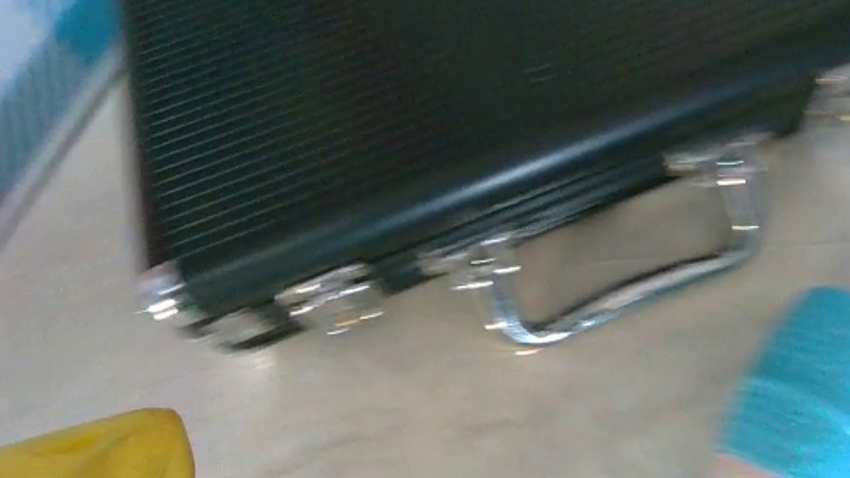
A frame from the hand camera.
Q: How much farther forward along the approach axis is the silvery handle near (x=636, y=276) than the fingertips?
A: Around 14.0 cm forward.
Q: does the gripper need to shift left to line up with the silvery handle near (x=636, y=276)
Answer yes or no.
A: No.
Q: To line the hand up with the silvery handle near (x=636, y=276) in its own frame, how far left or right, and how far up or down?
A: Shift 4.1 cm right and 6.4 cm down.
